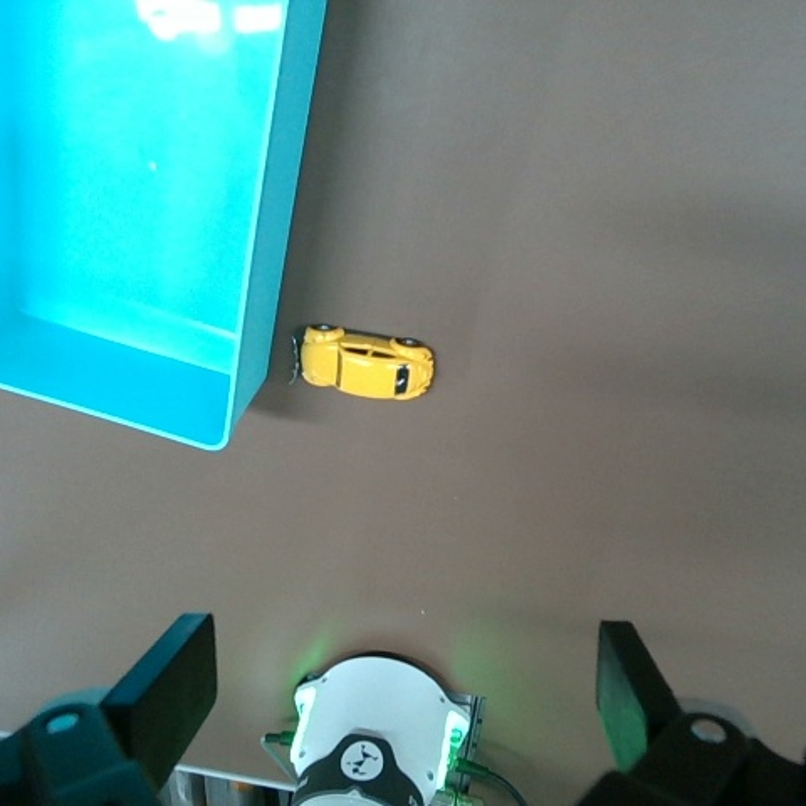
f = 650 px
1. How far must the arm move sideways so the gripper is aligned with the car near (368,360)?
Left: 2.0 in
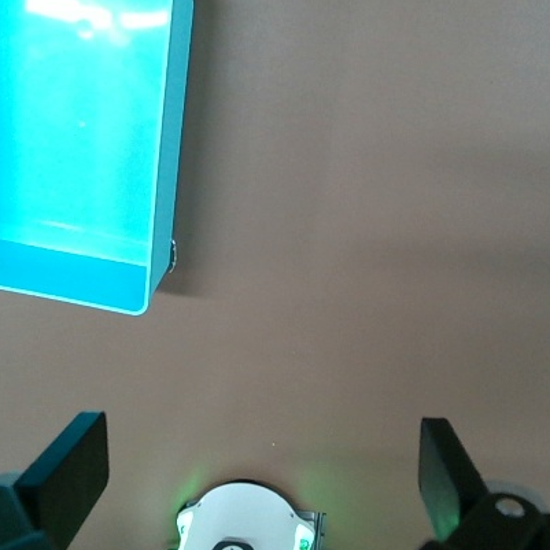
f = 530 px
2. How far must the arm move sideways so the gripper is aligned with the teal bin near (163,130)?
Left: 4.6 in
